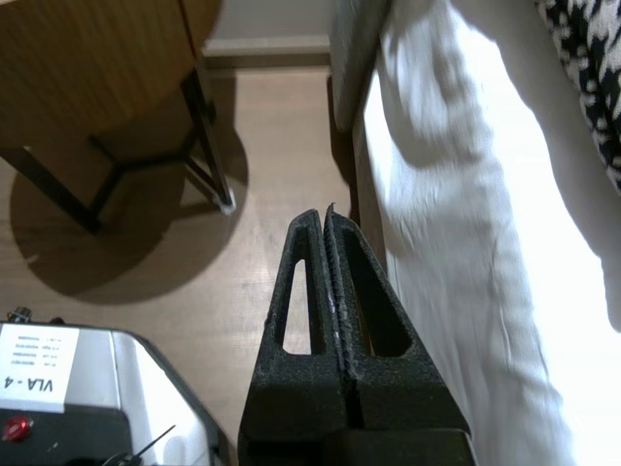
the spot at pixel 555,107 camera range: 0.271 meters
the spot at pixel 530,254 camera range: 0.267 meters
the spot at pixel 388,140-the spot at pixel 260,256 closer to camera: the spot at pixel 388,140
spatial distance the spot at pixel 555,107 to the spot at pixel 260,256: 0.642 meters
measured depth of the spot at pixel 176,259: 0.829 meters
